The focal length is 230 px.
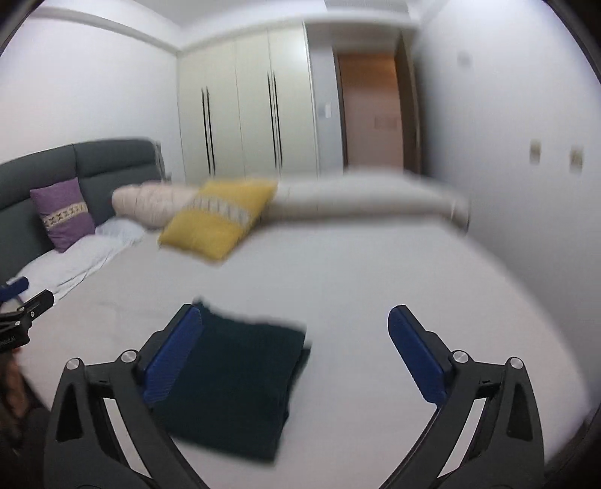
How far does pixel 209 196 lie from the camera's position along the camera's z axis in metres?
0.94

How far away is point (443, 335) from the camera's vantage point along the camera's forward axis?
0.35 metres

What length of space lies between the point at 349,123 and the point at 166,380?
12.034 ft

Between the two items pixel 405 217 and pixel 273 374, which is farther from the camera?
pixel 405 217

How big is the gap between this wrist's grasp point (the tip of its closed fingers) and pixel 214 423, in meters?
0.26

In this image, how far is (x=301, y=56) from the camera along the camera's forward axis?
1.99 metres

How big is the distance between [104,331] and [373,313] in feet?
2.21

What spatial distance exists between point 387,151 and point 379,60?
151.3 centimetres

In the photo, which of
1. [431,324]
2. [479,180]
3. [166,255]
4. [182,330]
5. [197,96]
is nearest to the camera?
[182,330]

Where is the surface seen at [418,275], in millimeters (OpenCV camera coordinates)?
(341, 96, 547)

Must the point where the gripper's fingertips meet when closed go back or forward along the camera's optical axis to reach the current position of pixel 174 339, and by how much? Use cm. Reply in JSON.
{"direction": "back", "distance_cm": 4.6}

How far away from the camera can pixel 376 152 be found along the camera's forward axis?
127.58 inches

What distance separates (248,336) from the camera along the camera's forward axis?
15.38 inches

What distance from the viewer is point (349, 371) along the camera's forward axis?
1.062 ft

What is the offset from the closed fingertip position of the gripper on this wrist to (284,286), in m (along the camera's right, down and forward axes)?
(-0.020, 0.085, 0.469)

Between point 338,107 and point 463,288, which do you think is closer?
point 463,288

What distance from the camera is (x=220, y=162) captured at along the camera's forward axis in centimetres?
260.6

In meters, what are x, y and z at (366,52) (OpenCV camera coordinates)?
(1.076, -2.683, 2.352)

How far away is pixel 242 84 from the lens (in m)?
2.20

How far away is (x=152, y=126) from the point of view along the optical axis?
1.98 meters

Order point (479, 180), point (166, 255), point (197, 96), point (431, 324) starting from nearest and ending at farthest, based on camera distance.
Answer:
point (431, 324) → point (166, 255) → point (479, 180) → point (197, 96)

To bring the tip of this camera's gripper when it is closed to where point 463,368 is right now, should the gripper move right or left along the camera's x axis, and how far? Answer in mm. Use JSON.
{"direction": "right", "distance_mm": 62}

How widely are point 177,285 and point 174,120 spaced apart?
8.586 feet

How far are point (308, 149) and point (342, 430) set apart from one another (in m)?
2.56

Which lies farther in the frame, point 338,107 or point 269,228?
point 338,107

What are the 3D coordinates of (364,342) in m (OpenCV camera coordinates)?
(0.135, 0.188, 0.381)

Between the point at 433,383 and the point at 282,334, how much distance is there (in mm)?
352
